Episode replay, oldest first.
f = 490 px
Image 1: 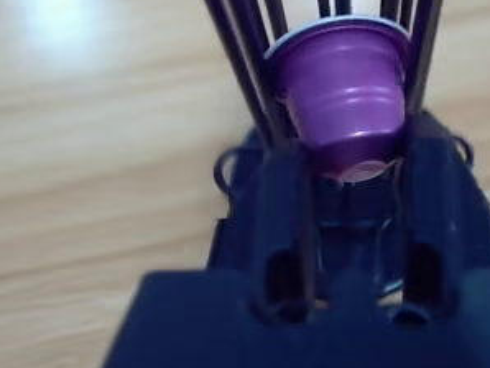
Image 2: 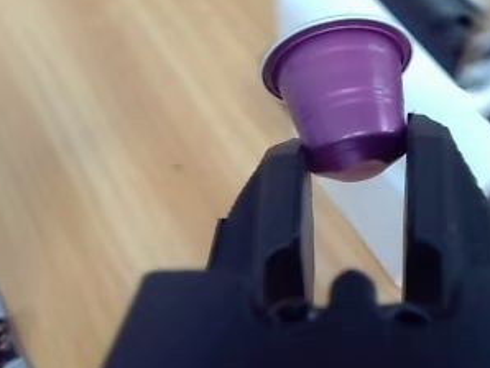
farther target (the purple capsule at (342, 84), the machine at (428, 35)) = machine
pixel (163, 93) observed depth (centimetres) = 51.3
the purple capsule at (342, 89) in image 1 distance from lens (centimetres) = 9.7
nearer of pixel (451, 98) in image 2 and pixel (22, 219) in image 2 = pixel (451, 98) in image 2
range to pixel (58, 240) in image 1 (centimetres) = 25.5
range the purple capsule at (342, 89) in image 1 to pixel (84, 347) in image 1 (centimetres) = 18.5
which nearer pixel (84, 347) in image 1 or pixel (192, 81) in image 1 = pixel (84, 347) in image 1
